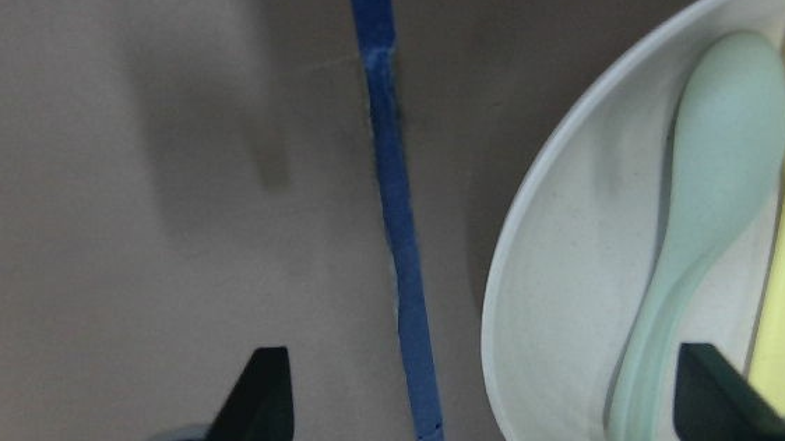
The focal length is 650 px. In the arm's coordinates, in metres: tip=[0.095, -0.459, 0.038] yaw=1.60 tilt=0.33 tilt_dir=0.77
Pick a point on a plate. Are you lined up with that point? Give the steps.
Plate: pixel (578, 244)
Spot straight below the gripper: (441, 266)
Offset right in the image ≈ 0.046 m
Offset up in the image ≈ 0.000 m
Image right, in the arm's axes = (cos(yaw), sin(yaw)) = (cos(1.60), sin(1.60)) = (-0.029, 1.000)
Image up, in the arm's axes = (-sin(yaw), cos(yaw)) = (-1.000, -0.029)
Move = offset right * image right + offset up * image up = 0.046 * (-0.029, 1.000) + 0.000 * (-1.000, -0.029) = (-0.001, 0.046) m
Goal = tip + move = (0.095, -0.459) + (-0.001, 0.046) = (0.094, -0.413) m
Distance to move = sqrt((-0.001)^2 + 0.046^2) = 0.046 m
Lined up (within 0.02 m)? 0.046 >= 0.02, so no
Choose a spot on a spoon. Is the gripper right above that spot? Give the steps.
Spoon: pixel (729, 137)
Spot straight below the gripper: (441, 266)
Offset right in the image ≈ 0.079 m
Offset up in the image ≈ 0.040 m
Image right, in the arm's axes = (cos(yaw), sin(yaw)) = (cos(1.60), sin(1.60)) = (-0.029, 1.000)
Image up, in the arm's axes = (-sin(yaw), cos(yaw)) = (-1.000, -0.029)
Move = offset right * image right + offset up * image up = 0.079 * (-0.029, 1.000) + 0.040 * (-1.000, -0.029) = (-0.042, 0.078) m
Goal = tip + move = (0.095, -0.459) + (-0.042, 0.078) = (0.053, -0.381) m
Distance to move = sqrt((-0.042)^2 + 0.078^2) = 0.089 m
Lined up (within 0.02 m)? 0.089 >= 0.02, so no
